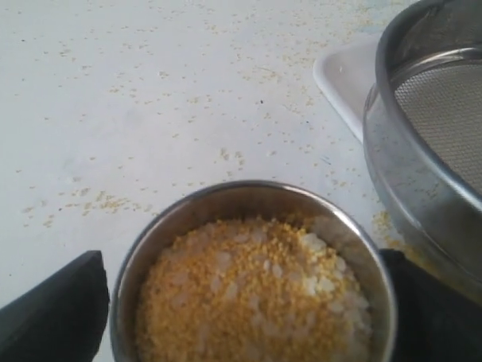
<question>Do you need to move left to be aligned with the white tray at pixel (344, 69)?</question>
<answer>no</answer>
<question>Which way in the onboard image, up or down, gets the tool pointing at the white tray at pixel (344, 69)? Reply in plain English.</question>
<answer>Up in the wrist-cam view.</answer>
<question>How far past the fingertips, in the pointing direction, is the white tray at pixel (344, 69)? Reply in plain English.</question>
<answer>Roughly 179 millimeters ahead of the tips.</answer>
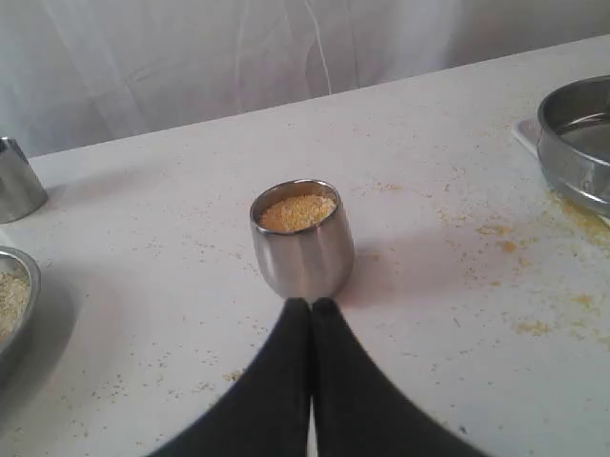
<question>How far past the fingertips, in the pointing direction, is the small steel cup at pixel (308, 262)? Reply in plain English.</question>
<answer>Roughly 183 millimeters ahead of the tips.</answer>
